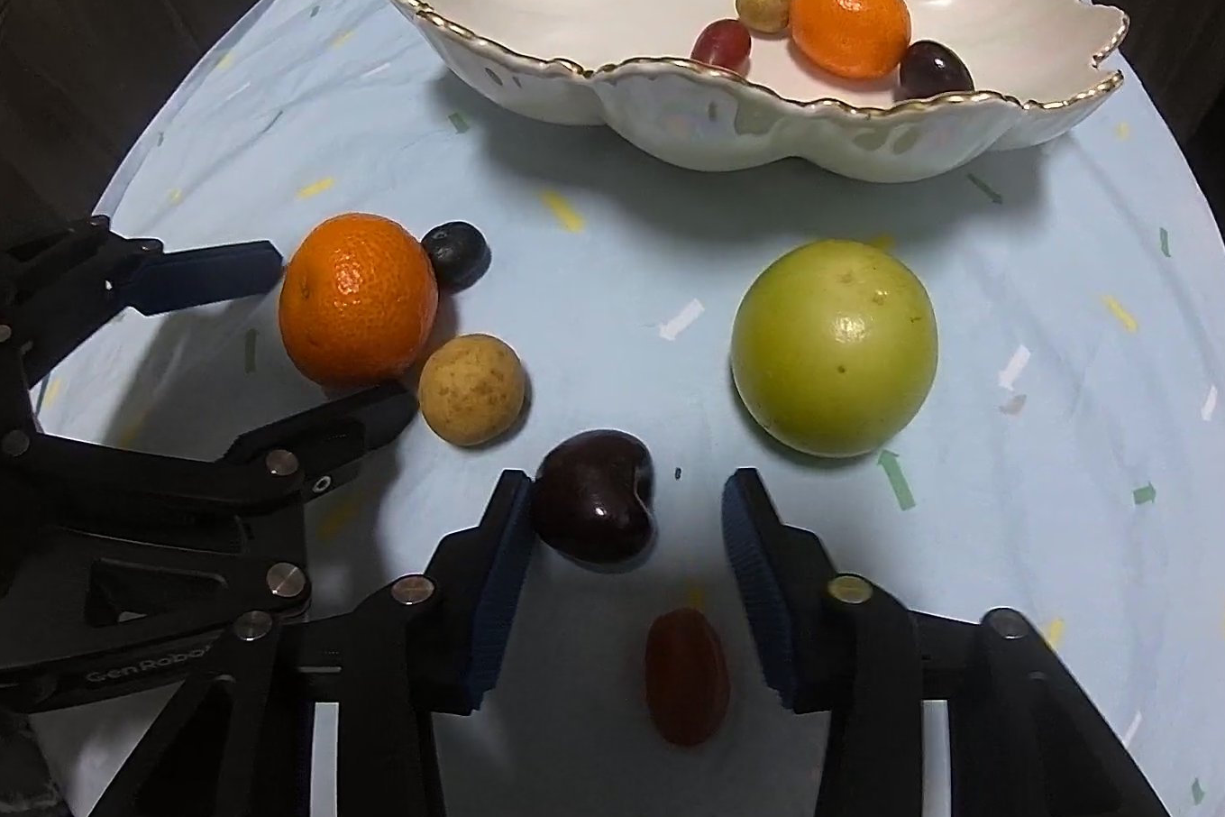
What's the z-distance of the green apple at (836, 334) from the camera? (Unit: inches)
About 4.0 inches
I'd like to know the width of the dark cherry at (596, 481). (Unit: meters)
About 0.026 meters
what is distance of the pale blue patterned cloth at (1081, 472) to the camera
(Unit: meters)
About 0.114 meters
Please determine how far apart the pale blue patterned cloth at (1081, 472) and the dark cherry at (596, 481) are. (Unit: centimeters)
About 13.4 centimeters
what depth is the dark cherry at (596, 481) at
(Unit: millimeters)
About 111 millimeters
